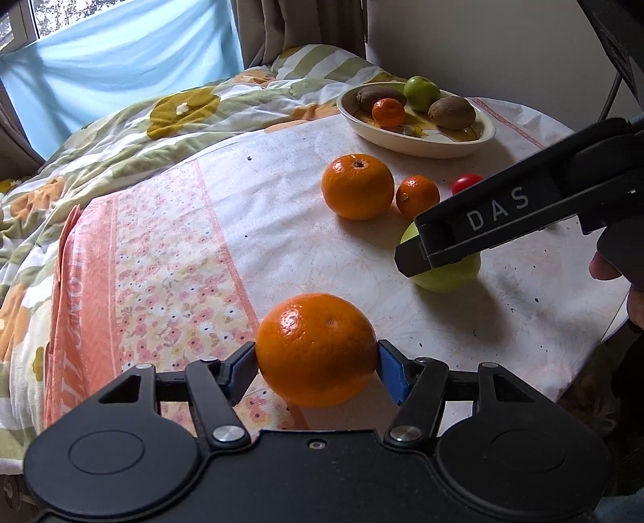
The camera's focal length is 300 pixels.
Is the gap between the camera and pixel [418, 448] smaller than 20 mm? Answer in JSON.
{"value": false}

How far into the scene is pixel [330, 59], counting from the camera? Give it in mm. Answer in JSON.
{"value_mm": 924}

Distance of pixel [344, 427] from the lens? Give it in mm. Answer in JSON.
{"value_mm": 153}

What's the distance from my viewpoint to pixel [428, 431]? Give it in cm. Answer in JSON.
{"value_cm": 6.1}

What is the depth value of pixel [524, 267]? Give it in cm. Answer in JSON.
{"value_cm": 20.7}

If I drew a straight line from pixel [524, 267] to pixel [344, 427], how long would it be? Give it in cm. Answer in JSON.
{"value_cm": 19.0}

